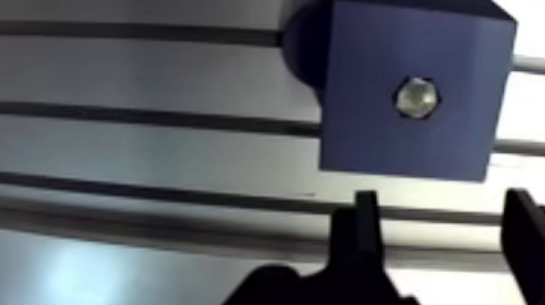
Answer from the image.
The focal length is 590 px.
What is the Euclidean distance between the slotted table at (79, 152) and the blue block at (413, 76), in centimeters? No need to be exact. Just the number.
21
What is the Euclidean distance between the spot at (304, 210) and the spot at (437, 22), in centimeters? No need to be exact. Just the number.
16
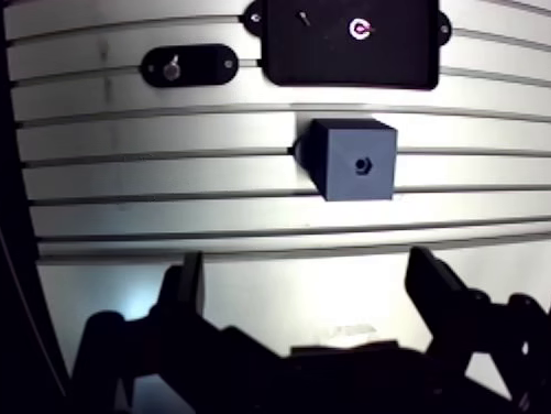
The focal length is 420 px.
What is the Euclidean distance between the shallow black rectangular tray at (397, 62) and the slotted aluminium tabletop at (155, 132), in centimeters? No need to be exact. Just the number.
29
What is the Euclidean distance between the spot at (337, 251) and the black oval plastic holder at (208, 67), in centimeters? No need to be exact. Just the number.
27
